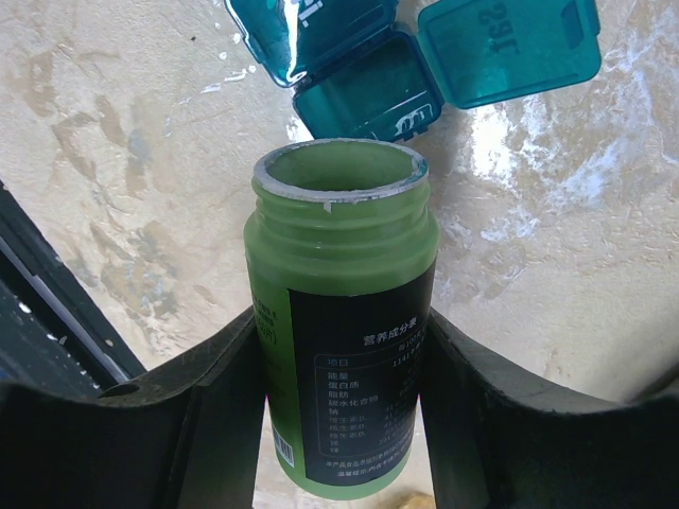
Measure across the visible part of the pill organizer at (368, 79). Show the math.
Actual size ≈ 8.2 cm
Opposite edges: (266, 70), (597, 70)
Apparent size = 597 − 266 = 331 px
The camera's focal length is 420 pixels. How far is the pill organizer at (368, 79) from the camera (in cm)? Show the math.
Distance = focal length × actual size ÷ apparent size = 420 × 8.2 ÷ 331 = 10.4 cm
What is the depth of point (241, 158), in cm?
16.0
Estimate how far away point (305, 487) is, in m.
0.129
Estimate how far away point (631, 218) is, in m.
0.156
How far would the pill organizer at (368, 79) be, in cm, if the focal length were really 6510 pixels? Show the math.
Distance = focal length × actual size ÷ apparent size = 6510 × 8.2 ÷ 331 = 161.3 cm
